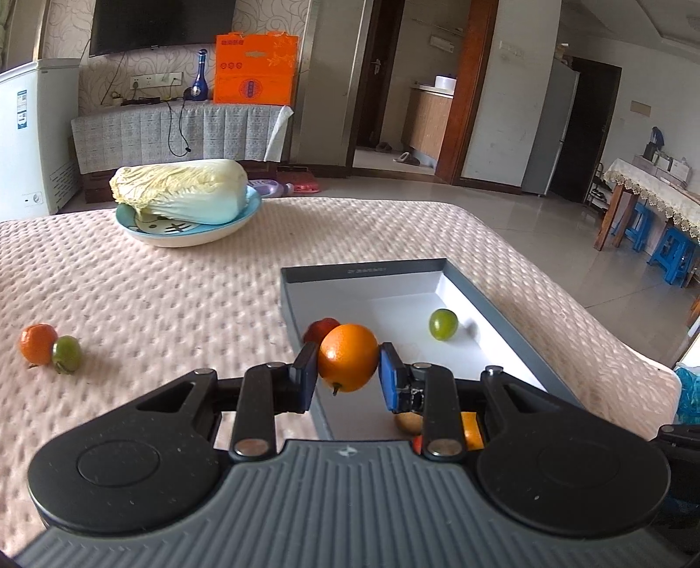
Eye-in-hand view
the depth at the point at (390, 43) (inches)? 108.6
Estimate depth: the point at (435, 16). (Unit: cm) 264.3
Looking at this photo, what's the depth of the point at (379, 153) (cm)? 314.1
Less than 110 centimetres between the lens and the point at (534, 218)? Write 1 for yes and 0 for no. 0
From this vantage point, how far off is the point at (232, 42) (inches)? 46.7
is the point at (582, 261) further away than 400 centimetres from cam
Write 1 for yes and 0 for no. 0
